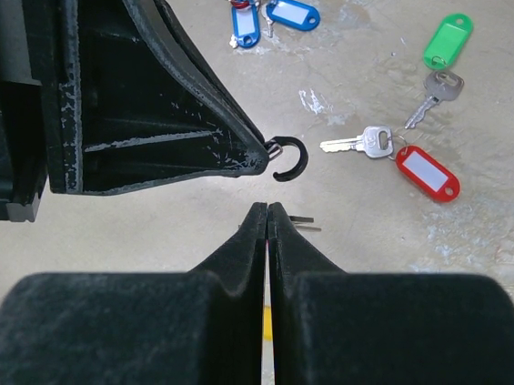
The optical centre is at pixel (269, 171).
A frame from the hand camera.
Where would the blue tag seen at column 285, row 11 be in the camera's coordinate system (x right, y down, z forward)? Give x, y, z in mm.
[13, -136, 303]
